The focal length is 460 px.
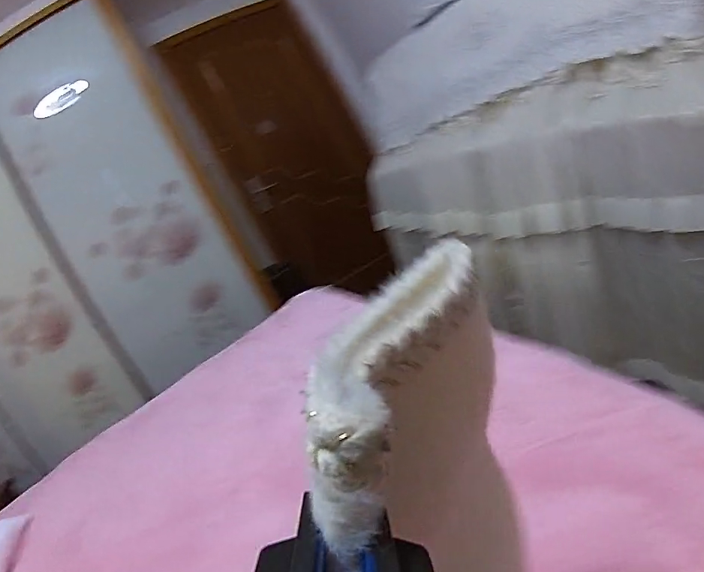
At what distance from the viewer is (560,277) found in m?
1.184

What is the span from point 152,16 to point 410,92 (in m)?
1.967

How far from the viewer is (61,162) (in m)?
1.851

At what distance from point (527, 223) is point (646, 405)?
2.901ft

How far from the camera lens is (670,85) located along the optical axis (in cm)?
69.8

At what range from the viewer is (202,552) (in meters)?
0.541

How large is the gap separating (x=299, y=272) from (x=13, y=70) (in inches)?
80.22

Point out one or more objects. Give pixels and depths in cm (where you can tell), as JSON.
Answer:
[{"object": "small gold button", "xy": [339, 441], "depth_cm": 8.2}, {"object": "sleeve cuff", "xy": [392, 347]}]

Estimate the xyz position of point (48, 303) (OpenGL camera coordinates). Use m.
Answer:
(-1.448, -0.013, -1.872)

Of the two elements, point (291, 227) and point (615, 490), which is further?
point (291, 227)

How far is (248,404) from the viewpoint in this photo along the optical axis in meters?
0.958

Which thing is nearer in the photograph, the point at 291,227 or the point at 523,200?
the point at 523,200

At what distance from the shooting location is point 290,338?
121.6 centimetres

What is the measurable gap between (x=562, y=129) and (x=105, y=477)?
1443mm

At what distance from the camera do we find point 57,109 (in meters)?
1.810

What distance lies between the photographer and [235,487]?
2.192ft

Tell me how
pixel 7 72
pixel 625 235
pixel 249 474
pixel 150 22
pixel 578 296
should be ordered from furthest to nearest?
pixel 150 22
pixel 7 72
pixel 578 296
pixel 625 235
pixel 249 474

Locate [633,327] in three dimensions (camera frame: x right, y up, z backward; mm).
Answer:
(702, -70, -995)
